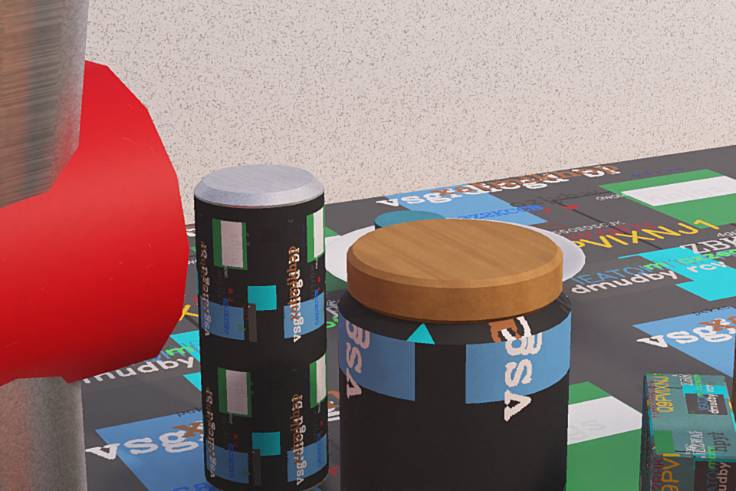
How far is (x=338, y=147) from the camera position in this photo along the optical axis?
4.070 ft

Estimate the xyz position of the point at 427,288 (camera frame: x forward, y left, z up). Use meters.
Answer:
(0.559, -0.019, -0.014)

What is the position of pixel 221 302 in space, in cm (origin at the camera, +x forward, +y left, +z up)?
(70.4, 5.9, -2.3)

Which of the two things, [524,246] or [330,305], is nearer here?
[524,246]

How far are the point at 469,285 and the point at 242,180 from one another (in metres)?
0.175

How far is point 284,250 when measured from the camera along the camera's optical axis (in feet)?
2.279

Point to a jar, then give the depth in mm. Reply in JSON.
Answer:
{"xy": [454, 359], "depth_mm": 561}

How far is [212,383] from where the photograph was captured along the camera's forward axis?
0.719m

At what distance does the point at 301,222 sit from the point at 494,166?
0.623 metres

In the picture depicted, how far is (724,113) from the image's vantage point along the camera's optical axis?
1.390 metres

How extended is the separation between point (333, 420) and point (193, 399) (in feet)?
0.240

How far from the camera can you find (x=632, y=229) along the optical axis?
1.101m

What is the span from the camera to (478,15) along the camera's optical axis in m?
1.264

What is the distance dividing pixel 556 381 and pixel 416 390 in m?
0.050

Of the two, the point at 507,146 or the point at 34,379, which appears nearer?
the point at 34,379

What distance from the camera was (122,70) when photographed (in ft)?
3.780

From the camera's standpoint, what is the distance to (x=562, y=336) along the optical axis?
0.581m

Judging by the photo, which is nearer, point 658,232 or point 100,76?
point 100,76
